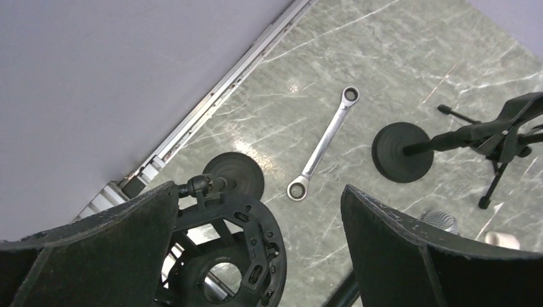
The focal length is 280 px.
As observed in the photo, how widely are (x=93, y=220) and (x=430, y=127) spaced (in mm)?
553

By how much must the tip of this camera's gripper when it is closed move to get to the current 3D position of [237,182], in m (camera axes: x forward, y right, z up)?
(0.322, -0.050, -0.029)

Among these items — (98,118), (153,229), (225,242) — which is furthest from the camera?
(98,118)

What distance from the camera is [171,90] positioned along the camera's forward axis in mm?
424

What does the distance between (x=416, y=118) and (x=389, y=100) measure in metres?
0.060

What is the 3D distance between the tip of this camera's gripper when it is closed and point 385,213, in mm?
70

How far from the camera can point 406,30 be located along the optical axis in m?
0.528

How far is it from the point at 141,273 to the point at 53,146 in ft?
0.929

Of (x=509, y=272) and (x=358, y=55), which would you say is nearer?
(x=509, y=272)

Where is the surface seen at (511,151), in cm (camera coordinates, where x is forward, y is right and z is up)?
(28.1, 24.8, 0.3)

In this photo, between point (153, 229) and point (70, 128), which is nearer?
point (153, 229)

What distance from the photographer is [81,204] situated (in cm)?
45.3

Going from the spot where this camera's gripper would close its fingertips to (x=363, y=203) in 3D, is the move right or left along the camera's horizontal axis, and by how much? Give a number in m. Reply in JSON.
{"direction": "right", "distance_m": 0.044}

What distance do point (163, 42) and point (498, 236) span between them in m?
0.598

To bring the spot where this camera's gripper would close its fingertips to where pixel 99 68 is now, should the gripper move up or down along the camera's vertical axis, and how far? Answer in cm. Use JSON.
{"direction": "up", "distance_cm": 10.6}

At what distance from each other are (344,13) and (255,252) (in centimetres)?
51.4

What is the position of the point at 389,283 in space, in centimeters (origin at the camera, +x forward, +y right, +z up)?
(8.8, 3.8, -4.1)

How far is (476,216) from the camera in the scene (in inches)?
19.41

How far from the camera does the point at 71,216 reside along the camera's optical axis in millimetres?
454

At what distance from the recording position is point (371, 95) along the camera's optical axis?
1.678 ft

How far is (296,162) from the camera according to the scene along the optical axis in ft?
1.619

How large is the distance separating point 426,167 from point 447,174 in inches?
1.95

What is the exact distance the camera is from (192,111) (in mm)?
530

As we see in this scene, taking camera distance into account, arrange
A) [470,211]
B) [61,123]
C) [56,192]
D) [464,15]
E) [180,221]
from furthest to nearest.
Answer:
[464,15], [470,211], [56,192], [61,123], [180,221]

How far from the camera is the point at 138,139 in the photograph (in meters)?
0.455

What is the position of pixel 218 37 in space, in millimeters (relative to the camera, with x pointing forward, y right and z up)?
(424, -80, 182)

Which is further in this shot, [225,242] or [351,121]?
[351,121]
